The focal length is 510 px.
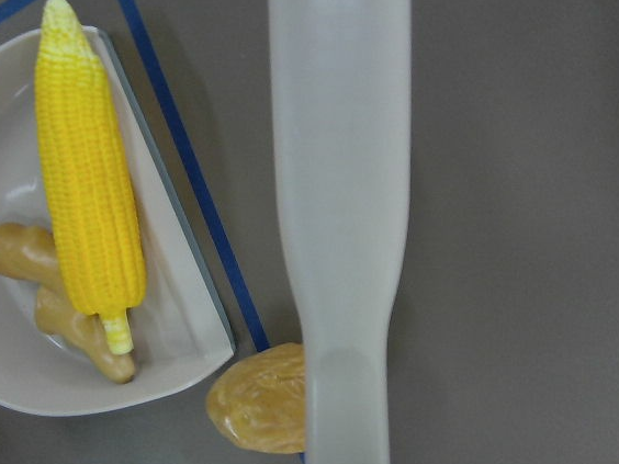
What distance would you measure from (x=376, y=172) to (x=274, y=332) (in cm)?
22.7

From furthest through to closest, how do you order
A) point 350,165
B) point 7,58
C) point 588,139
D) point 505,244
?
point 7,58
point 505,244
point 588,139
point 350,165

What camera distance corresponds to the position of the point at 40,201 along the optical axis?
13.71 inches

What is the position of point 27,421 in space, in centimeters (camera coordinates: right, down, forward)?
(-22.4, 15.1, 39.7)

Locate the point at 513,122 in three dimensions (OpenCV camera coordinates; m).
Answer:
(0.105, -0.057, 0.266)

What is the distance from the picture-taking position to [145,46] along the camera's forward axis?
1.012 feet

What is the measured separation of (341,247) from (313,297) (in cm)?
1.4

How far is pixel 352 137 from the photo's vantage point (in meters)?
0.114

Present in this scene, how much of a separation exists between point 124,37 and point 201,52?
0.052m

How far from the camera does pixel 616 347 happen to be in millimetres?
274

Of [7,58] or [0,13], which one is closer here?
[7,58]

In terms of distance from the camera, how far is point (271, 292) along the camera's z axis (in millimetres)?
321

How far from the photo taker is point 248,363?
0.979 feet

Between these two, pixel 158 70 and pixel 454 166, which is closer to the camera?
pixel 454 166

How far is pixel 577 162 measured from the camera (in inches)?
10.31

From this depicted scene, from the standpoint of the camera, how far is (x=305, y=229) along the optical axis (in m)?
0.119

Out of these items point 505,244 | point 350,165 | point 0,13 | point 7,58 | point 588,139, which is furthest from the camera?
point 0,13

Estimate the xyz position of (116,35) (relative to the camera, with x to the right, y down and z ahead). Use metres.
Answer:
(-0.118, -0.120, 0.312)

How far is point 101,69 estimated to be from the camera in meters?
0.291

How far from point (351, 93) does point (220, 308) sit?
0.792ft

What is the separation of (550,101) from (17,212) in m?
0.346

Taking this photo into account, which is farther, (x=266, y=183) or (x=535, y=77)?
(x=266, y=183)

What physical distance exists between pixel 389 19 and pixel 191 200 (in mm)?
229
